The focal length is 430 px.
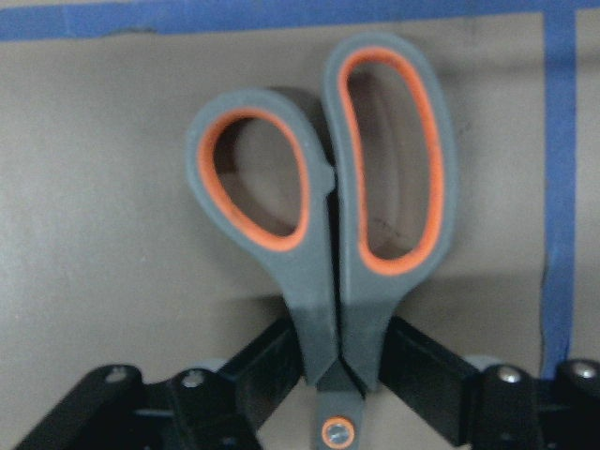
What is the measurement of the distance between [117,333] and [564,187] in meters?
0.158

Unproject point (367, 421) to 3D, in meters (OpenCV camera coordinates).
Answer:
(0.022, 0.070, 0.153)

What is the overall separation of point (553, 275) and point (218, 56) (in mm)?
134

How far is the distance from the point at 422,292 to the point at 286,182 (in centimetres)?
6.0

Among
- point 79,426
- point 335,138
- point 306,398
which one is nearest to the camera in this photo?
point 79,426

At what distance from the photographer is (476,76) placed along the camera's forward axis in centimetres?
14.2

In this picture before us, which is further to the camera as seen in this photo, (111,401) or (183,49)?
(183,49)

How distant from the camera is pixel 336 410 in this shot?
0.131 meters

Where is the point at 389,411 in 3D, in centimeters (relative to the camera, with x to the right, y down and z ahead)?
(3.0, 6.6, 15.2)

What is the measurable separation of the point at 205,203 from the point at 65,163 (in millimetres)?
52

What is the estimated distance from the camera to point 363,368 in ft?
0.419

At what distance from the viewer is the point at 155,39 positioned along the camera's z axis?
0.462 feet

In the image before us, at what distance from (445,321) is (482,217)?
0.122 feet

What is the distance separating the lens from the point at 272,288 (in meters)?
0.147

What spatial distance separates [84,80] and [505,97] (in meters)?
0.138

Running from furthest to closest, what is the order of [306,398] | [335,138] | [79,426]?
[306,398] > [335,138] > [79,426]

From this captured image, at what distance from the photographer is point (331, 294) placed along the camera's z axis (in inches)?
4.94

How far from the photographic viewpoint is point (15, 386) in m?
0.149

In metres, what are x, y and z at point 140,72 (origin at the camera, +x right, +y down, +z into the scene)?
(-0.053, -0.049, 0.141)

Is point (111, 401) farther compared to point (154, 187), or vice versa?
point (154, 187)

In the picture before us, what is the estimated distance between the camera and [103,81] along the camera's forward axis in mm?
141

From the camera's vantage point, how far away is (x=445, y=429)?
10.7cm
